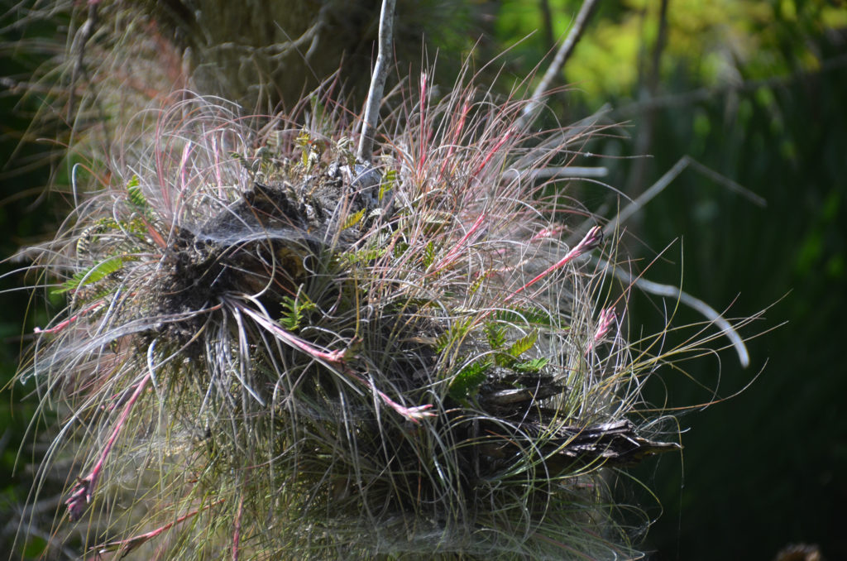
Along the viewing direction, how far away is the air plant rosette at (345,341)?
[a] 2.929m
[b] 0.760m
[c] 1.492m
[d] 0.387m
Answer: b
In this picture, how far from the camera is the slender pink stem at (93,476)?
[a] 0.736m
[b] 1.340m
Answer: a
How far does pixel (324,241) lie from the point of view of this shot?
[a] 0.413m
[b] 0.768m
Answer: b
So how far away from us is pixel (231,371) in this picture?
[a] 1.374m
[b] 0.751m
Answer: b
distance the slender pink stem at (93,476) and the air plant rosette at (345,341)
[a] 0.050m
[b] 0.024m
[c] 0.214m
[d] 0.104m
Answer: c
